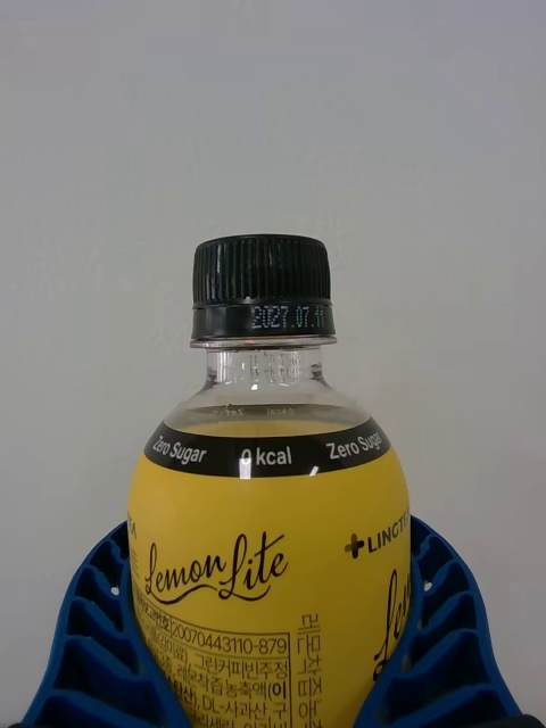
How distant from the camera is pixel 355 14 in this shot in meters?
0.205

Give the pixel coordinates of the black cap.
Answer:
(262, 290)

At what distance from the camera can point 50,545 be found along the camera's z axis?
213 mm

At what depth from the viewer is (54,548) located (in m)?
0.213
